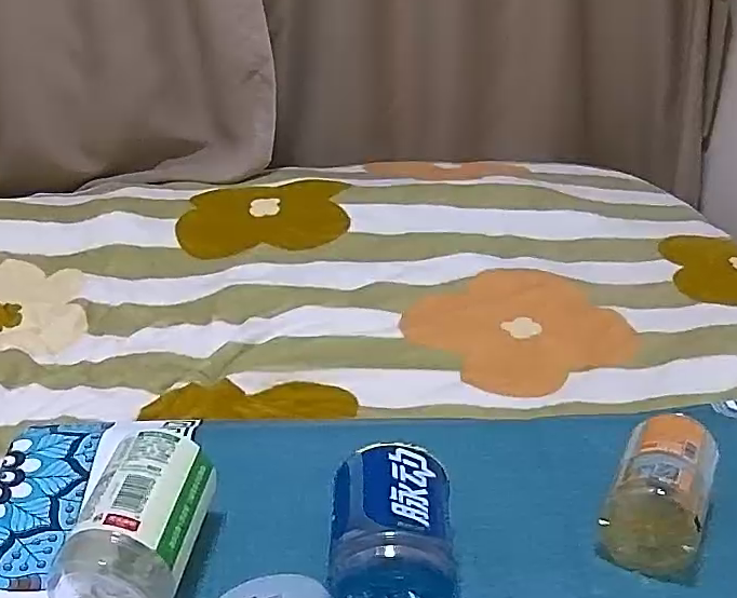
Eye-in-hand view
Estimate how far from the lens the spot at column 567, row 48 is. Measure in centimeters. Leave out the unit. 147.6
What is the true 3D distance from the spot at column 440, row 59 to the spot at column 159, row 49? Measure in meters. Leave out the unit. 0.506
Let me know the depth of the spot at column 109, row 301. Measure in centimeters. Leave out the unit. 104.6
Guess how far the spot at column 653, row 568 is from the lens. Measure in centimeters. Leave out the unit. 40.1
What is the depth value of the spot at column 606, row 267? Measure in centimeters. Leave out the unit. 110.3
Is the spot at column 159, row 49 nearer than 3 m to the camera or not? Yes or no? Yes
